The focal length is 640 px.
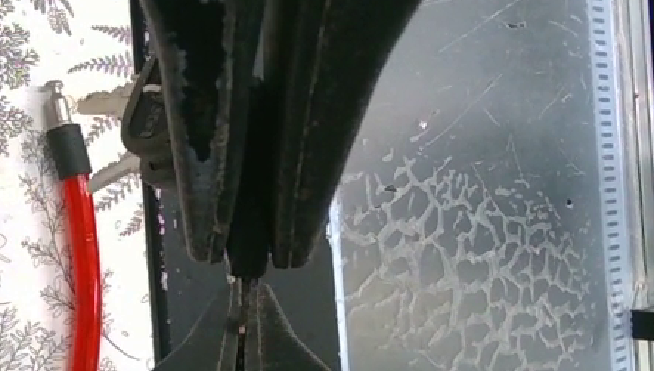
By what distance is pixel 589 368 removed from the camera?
611 millimetres

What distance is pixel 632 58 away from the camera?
27.44 inches

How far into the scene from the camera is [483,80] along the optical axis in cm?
53.2

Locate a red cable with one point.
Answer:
(86, 283)

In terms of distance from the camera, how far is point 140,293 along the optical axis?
0.332 m

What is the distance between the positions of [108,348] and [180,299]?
0.157 ft

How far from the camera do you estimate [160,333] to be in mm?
338

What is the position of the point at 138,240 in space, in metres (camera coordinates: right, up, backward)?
(-0.102, -0.029, -0.333)

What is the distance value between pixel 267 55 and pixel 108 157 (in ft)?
0.921

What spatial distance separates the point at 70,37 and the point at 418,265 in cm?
28.3

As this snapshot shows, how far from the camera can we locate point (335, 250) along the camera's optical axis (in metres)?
0.418

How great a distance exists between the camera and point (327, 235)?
415 millimetres

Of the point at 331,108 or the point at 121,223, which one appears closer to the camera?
the point at 331,108

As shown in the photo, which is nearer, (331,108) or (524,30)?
(331,108)

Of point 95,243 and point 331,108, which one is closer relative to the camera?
point 331,108

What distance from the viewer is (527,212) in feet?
1.841

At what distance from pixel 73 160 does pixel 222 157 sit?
25.6 cm

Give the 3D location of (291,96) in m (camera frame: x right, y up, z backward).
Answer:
(-0.004, 0.009, -0.066)
